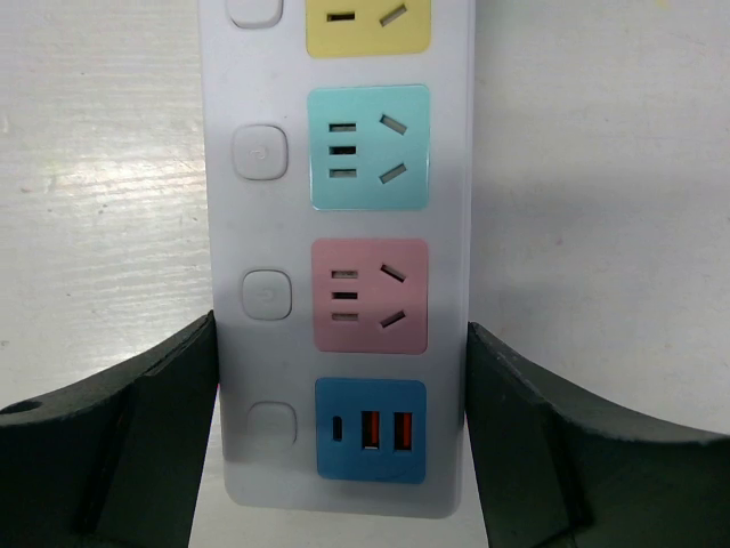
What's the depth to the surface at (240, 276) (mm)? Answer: The distance between the lens and the surface at (240, 276) is 125mm.
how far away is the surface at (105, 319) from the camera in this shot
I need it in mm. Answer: The surface at (105, 319) appears at a camera distance of 163mm.
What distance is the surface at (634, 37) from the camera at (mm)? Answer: In camera coordinates, the surface at (634, 37) has a depth of 166mm.
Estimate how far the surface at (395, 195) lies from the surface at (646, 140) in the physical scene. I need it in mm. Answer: The surface at (395, 195) lies at a distance from the surface at (646, 140) of about 120mm.
